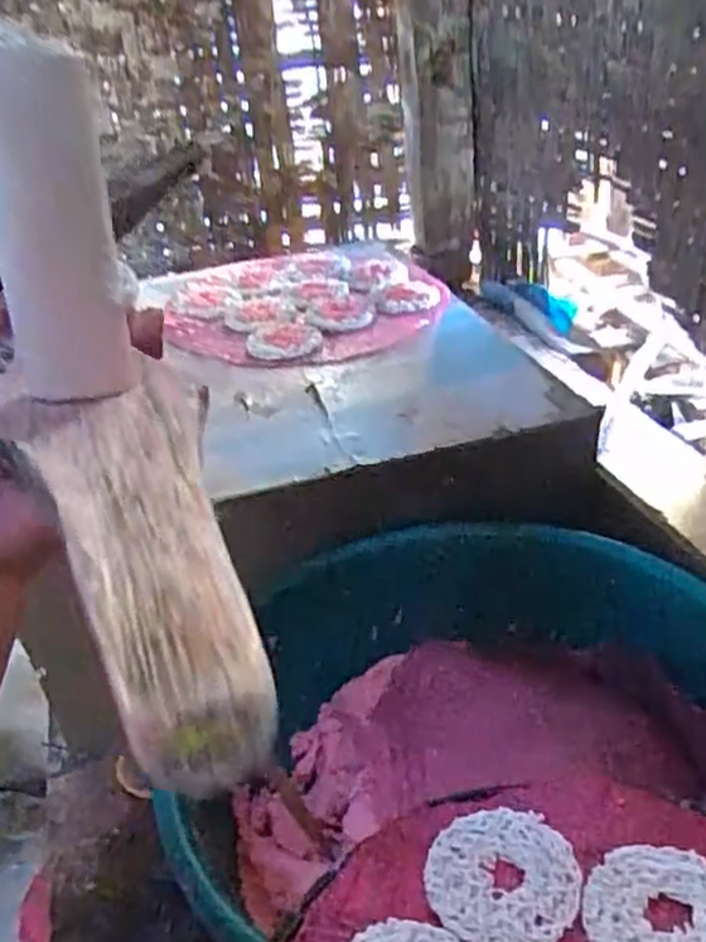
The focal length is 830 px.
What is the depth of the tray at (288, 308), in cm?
101.0
